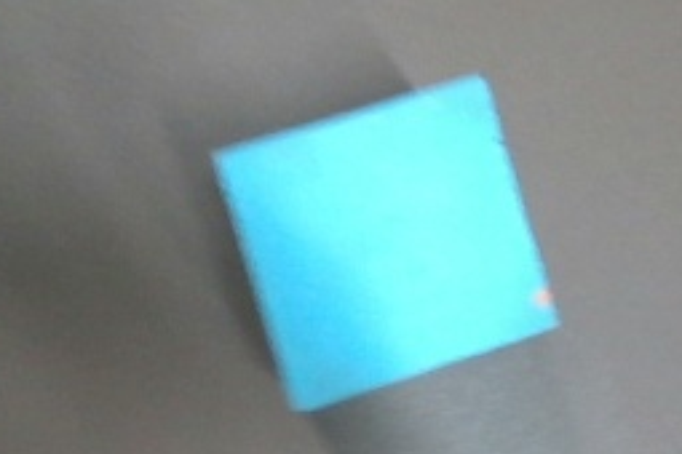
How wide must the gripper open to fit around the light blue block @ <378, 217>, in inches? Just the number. 2.4
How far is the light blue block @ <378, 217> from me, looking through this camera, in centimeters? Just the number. 22.4
